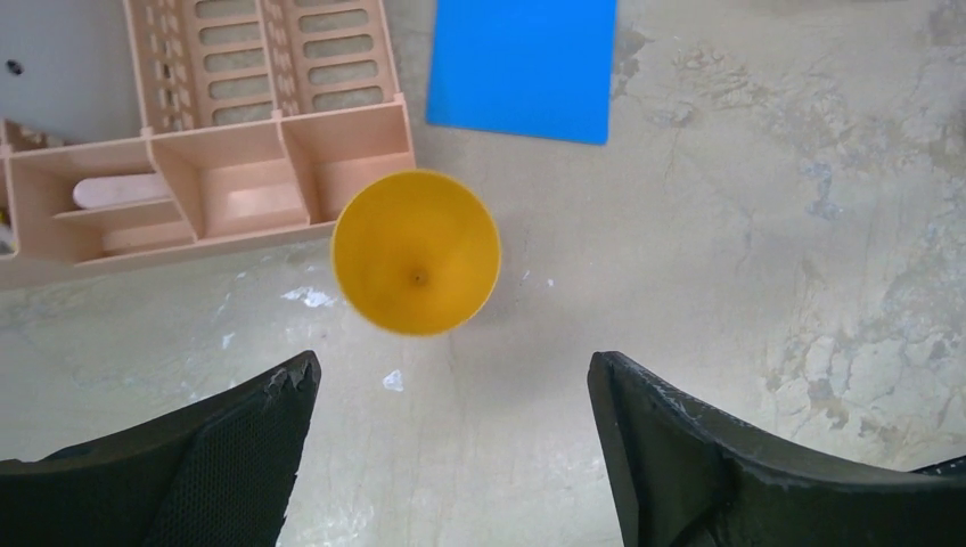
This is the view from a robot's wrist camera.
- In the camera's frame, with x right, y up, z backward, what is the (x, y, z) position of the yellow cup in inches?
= [-1.8, 1.0, -12.4]
